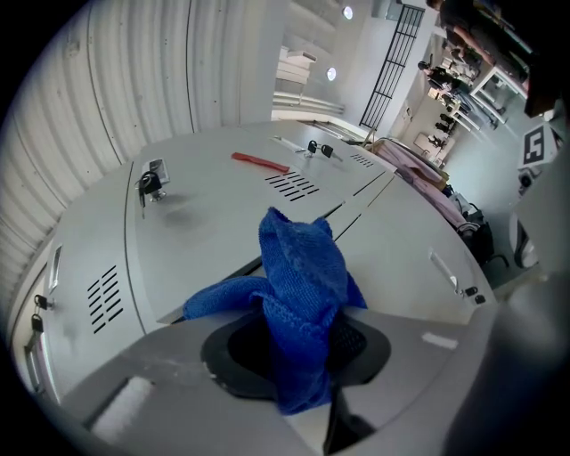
Tell me how far into the scene the cloth at (303, 277) sits, measured from the camera. [inches] -> 2.8
Could you figure out which of point (336, 110) and point (245, 270) is farther away? -> point (336, 110)
Which is more close to camera, point (206, 310) or point (293, 133)? -> point (206, 310)
